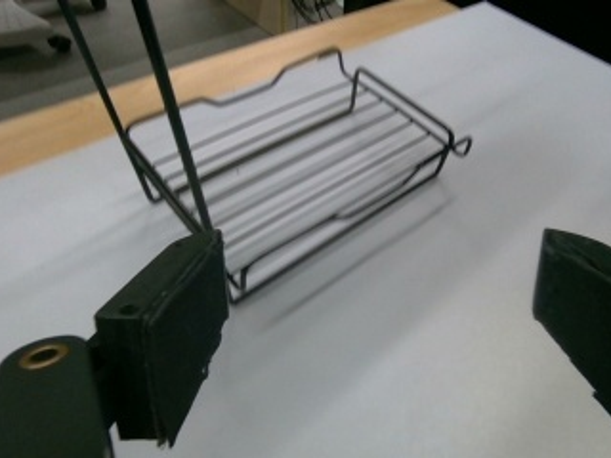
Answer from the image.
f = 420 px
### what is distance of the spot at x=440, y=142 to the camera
around 33.7cm

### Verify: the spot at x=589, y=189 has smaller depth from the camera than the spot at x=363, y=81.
yep

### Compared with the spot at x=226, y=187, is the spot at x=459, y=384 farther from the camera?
nope

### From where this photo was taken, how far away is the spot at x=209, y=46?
around 161.7cm

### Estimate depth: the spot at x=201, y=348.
around 8.1cm

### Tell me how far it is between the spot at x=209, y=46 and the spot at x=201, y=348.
around 173.3cm

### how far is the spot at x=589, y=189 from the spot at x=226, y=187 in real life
around 30.0cm

